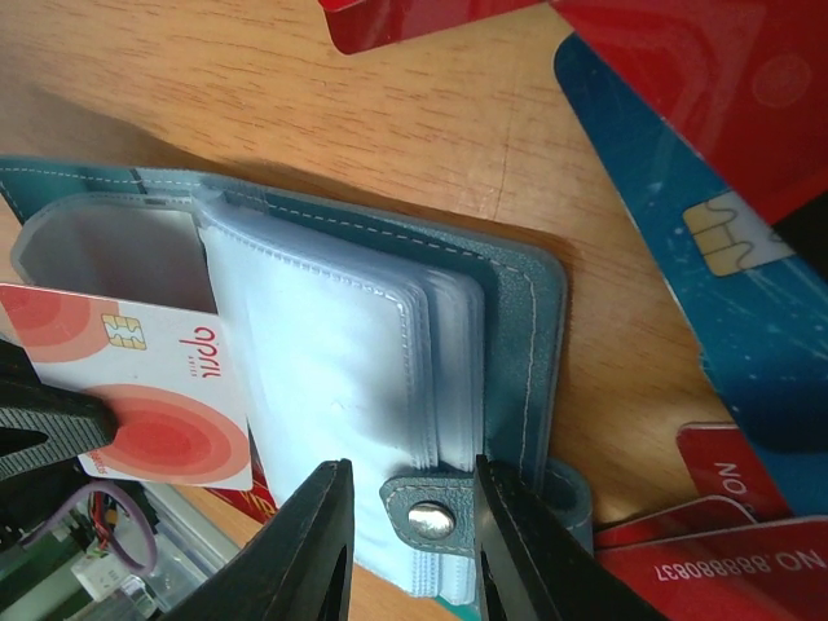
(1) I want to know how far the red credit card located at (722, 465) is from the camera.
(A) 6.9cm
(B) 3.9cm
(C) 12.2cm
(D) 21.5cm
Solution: (A) 6.9cm
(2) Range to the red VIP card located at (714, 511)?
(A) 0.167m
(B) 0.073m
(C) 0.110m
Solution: (B) 0.073m
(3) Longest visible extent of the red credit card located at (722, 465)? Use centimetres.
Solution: 1.6cm.
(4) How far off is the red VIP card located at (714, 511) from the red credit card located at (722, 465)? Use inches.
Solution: 0.4in.
